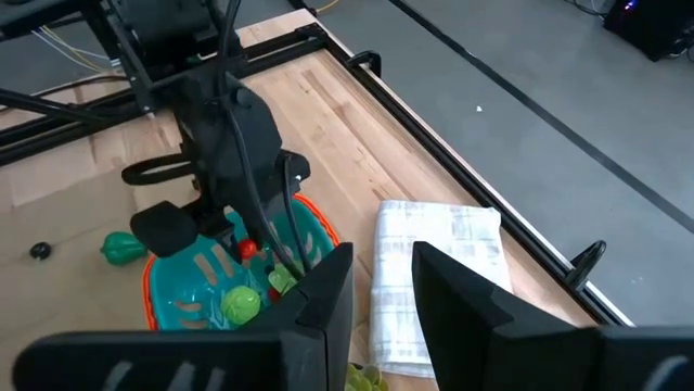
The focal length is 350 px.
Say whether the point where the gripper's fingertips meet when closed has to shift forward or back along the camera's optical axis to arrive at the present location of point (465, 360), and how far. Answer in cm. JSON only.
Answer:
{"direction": "back", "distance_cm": 4.1}

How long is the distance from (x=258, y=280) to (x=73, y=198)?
37.6 cm

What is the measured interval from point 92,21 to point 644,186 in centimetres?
265.5

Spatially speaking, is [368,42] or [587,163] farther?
[368,42]

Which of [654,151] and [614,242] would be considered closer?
[614,242]

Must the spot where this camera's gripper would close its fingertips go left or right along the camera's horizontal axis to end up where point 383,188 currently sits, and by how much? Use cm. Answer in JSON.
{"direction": "right", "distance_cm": 4.2}

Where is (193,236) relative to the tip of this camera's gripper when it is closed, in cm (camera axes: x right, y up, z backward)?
(-15.9, -1.9, -21.6)

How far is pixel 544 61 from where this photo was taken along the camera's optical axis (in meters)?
2.403

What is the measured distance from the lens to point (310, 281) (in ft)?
0.255

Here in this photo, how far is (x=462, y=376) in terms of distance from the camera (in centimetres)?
7.0

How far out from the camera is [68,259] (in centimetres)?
54.1

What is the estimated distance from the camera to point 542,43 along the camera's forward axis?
8.276 feet

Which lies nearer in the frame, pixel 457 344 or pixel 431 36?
pixel 457 344

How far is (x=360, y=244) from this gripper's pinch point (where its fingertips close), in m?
0.460

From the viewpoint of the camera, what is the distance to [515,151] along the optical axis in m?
1.916

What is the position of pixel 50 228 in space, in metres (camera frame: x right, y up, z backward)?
(-0.498, -0.053, -0.571)

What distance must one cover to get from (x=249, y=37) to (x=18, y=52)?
2529 millimetres

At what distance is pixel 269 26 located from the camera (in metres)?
0.907

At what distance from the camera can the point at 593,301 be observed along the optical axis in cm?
50.6

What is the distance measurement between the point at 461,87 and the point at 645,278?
4.568ft

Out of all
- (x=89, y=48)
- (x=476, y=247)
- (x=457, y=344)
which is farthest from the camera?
(x=89, y=48)

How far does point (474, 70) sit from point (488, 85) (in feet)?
0.548

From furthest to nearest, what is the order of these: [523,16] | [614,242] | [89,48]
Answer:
[523,16] > [89,48] > [614,242]

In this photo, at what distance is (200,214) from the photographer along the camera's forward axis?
1.107ft

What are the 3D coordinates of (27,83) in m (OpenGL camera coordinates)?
(-2.027, 0.699, -2.166)

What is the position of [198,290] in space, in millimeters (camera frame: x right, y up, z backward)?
(-224, -136, -506)

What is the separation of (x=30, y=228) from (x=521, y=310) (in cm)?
75.6
